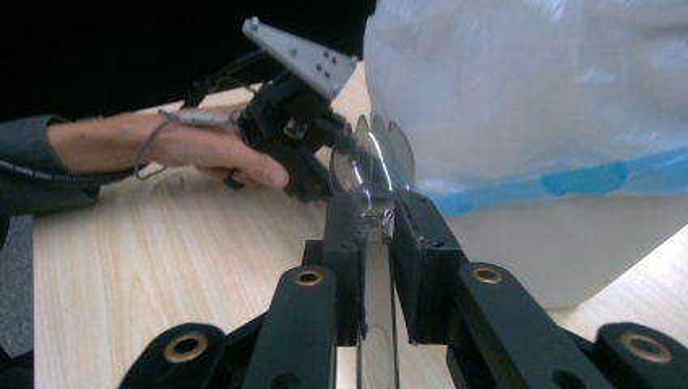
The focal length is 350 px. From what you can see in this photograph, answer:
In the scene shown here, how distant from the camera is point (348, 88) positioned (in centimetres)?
48.8

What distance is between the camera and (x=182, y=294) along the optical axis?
0.272 metres

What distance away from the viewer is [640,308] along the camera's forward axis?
28.4 cm

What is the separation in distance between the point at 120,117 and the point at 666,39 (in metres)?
0.326

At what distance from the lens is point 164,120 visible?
268 millimetres

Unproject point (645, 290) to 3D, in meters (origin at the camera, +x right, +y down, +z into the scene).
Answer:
(0.254, 0.082, 0.295)

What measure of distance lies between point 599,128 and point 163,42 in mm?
1062

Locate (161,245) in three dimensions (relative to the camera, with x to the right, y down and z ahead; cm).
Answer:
(-15.6, 4.4, 30.1)

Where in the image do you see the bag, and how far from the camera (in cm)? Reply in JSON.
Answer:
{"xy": [518, 89], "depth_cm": 15.6}

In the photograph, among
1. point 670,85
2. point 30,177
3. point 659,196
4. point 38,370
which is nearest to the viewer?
point 670,85

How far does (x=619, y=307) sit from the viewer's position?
11.18 inches

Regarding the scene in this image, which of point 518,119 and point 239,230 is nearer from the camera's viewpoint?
point 518,119

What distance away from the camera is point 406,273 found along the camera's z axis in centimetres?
8.3

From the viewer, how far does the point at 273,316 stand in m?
0.058

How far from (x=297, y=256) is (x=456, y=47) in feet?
0.673

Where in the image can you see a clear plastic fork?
(372, 166)

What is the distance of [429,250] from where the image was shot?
0.244ft

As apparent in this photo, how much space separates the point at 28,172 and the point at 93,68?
31.41 inches

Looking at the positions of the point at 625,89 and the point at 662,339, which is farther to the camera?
the point at 625,89
